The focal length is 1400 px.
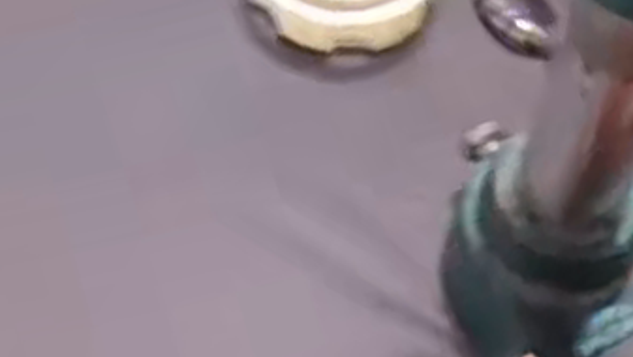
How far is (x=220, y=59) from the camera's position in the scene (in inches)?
17.56

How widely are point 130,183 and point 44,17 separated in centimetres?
7.0

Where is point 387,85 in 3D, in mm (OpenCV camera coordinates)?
(23, -30, 442)

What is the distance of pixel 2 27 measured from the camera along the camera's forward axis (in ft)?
1.48

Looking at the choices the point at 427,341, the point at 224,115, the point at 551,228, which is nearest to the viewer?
the point at 551,228

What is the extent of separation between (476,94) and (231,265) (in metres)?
0.10

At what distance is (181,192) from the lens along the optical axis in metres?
0.42

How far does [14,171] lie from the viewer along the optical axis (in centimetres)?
42.2

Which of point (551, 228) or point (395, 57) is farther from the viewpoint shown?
point (395, 57)

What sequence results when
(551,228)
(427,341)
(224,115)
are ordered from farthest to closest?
(224,115) > (427,341) > (551,228)

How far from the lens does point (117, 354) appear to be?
389 millimetres

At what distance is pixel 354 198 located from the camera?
1.384ft

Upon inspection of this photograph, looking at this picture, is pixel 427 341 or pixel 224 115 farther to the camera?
pixel 224 115

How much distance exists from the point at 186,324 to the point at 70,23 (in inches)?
4.55

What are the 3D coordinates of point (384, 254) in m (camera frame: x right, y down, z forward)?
(0.020, 0.022, 0.411)

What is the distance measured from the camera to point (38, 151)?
426 mm

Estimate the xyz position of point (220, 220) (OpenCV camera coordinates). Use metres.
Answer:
(-0.029, 0.013, 0.417)

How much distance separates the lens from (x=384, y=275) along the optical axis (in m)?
0.41

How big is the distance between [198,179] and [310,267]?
4.5cm

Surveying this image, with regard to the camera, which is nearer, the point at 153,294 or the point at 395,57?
the point at 153,294

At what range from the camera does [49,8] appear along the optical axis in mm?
455

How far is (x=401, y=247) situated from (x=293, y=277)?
3.3 cm

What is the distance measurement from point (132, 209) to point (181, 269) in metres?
0.03
